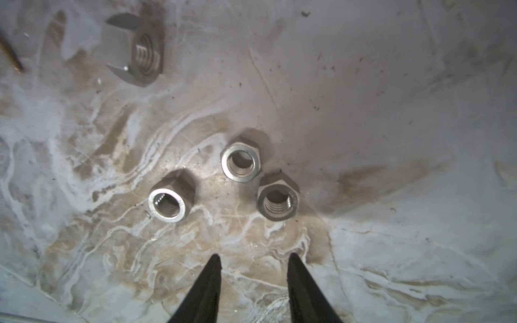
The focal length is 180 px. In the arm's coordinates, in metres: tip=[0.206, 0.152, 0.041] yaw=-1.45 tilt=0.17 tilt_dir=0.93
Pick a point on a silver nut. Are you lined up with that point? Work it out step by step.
Silver nut: pixel (131, 42)
Spot straight below the gripper: (258, 223)
Error right in the image: about -0.049 m
Error up in the image: about 0.096 m
Image right, in the arm's axes = (cos(yaw), sin(yaw)) = (cos(-1.45), sin(-1.45)) = (0.121, -0.993)
Image up, in the arm's axes = (-sin(yaw), cos(yaw)) = (0.993, 0.121)
Move = error right * image right + error up * image up = -0.049 * (0.121, -0.993) + 0.096 * (0.993, 0.121) = (0.089, 0.060) m
New position = tip + move = (0.206, 0.152) + (0.089, 0.060) = (0.295, 0.212) m
Distance to move = sqrt(0.089^2 + 0.060^2) = 0.107 m
Lined up (within 0.02 m)? 0.107 >= 0.02, so no
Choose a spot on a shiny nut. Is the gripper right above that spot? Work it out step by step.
Shiny nut: pixel (234, 163)
Spot straight below the gripper: (258, 223)
Error right in the image: about -0.014 m
Error up in the image: about 0.041 m
Image right, in the arm's axes = (cos(yaw), sin(yaw)) = (cos(-1.45), sin(-1.45)) = (0.121, -0.993)
Image up, in the arm's axes = (-sin(yaw), cos(yaw)) = (0.993, 0.121)
Move = error right * image right + error up * image up = -0.014 * (0.121, -0.993) + 0.041 * (0.993, 0.121) = (0.039, 0.019) m
New position = tip + move = (0.206, 0.152) + (0.039, 0.019) = (0.245, 0.171) m
Distance to move = sqrt(0.039^2 + 0.019^2) = 0.043 m
Lined up (within 0.02 m)? 0.043 >= 0.02, so no
